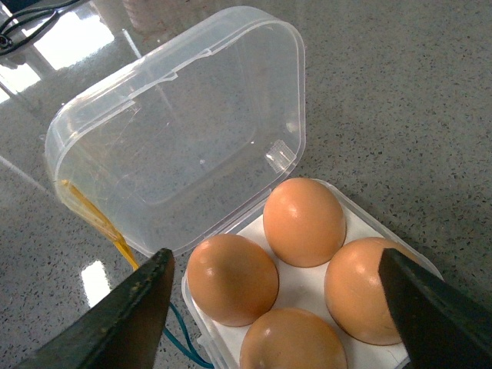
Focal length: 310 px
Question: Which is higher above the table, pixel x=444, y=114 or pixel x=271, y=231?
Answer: It's pixel x=271, y=231.

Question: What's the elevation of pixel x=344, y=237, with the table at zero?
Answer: It's 38 mm up.

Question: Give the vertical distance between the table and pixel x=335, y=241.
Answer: It's 45 mm up.

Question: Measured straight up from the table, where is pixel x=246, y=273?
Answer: It's 55 mm up.

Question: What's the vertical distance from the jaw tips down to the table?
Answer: The drop is 83 mm.

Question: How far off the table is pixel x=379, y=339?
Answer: It's 40 mm up.

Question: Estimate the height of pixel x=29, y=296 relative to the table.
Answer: Its height is 0 mm.

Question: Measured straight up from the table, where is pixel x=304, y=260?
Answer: It's 41 mm up.

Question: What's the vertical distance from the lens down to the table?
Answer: It's 175 mm up.

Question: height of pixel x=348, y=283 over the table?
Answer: Its height is 56 mm.

